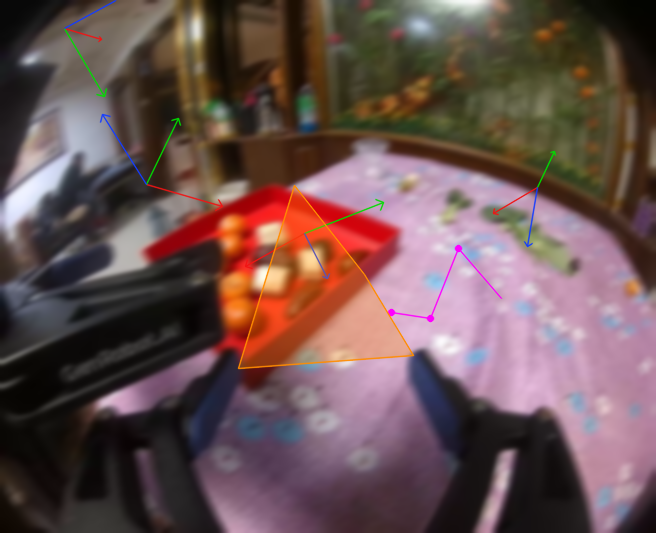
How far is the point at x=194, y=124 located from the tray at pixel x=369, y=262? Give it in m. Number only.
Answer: 2.14
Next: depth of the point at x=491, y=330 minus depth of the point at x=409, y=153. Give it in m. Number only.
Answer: -0.98
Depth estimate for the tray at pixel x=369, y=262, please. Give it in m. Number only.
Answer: 0.25
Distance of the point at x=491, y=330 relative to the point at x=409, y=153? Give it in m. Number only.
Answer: 1.27
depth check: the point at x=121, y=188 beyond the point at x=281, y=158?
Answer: yes
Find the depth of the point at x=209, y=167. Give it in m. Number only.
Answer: 1.87
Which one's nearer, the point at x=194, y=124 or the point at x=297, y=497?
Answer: point at x=297, y=497
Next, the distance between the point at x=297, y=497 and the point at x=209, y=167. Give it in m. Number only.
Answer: 2.31
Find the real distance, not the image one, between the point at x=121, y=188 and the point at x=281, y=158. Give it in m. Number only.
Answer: 3.08
